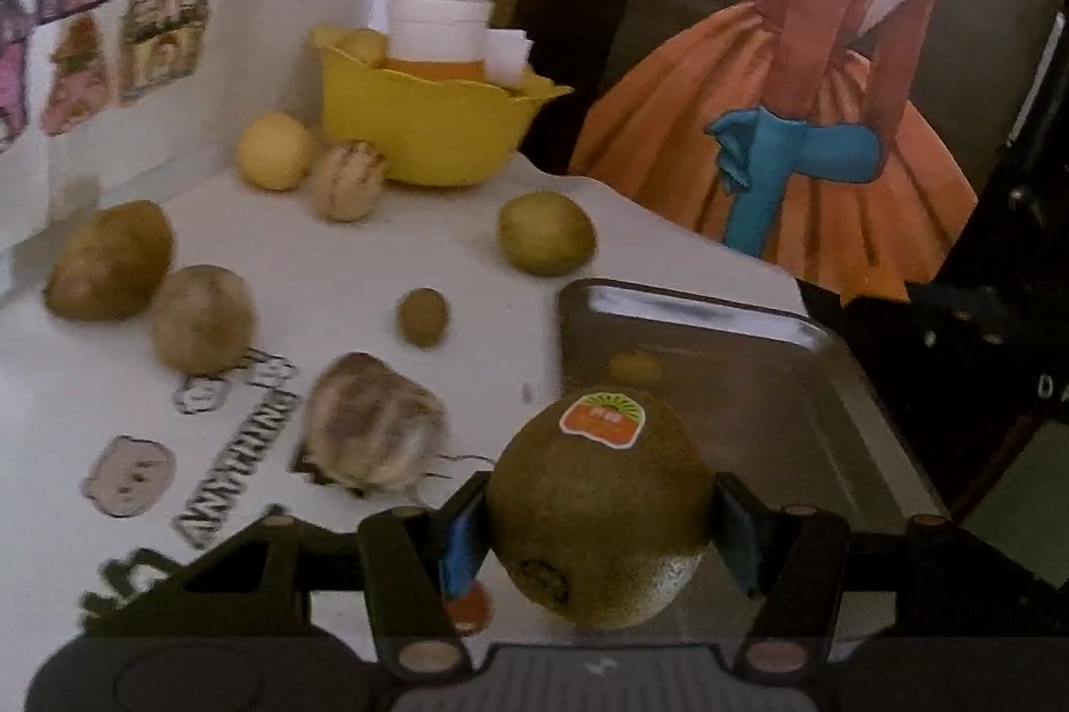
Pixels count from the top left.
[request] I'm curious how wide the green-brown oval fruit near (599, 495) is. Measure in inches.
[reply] Close to 2.1 in.
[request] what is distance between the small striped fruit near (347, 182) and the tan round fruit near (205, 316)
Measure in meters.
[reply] Roughly 0.170 m.
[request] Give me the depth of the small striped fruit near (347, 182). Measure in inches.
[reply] Around 13.5 in.
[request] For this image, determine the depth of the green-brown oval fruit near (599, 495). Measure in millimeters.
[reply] Looks like 124 mm.
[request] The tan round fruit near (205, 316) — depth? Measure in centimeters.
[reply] Depth: 20.0 cm.
